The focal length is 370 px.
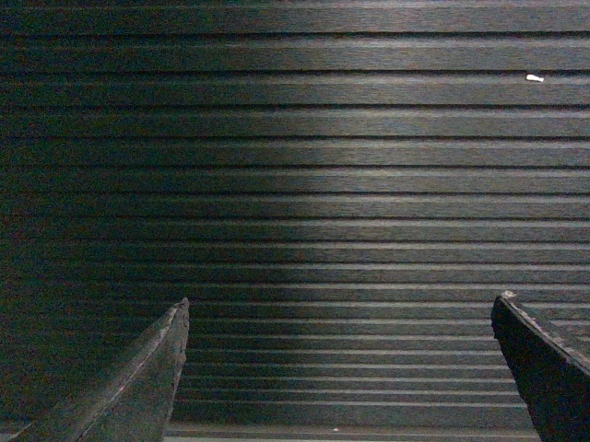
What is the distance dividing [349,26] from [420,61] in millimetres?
54

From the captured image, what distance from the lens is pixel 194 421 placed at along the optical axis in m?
0.43

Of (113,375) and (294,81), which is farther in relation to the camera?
(294,81)

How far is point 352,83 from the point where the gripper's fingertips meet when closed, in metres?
0.20

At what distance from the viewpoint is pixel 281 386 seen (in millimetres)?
403

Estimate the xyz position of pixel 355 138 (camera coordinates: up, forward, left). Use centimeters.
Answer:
(6.7, 27.8, -4.0)

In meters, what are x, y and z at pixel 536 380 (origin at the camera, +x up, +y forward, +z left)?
(-0.033, 0.079, -0.050)

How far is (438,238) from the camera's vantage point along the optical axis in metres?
0.32

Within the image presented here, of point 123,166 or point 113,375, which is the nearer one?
point 113,375

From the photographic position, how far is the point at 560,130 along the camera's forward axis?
0.883ft

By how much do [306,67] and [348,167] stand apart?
79 mm

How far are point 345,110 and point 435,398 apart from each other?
0.32 metres

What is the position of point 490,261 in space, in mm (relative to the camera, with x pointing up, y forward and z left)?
(-30, 325, -166)

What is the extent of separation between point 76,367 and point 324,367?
26.0cm

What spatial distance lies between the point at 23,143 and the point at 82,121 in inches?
2.15

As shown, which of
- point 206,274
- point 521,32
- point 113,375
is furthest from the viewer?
point 206,274

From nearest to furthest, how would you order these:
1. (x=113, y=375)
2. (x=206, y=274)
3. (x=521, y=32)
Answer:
1. (x=113, y=375)
2. (x=521, y=32)
3. (x=206, y=274)

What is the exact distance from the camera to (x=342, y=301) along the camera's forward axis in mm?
354

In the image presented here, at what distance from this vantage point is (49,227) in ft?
1.05

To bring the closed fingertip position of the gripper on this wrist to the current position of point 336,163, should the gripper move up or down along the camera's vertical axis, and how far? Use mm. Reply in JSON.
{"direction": "up", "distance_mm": 73}

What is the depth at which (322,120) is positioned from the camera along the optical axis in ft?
0.89

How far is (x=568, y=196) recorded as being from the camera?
11.59 inches

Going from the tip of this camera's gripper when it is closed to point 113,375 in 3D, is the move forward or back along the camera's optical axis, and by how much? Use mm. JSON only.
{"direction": "back", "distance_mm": 28}

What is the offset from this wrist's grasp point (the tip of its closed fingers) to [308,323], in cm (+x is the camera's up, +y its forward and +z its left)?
(-7.1, 26.4, 0.3)

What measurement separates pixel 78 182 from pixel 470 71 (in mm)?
309

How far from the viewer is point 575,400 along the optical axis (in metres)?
0.07
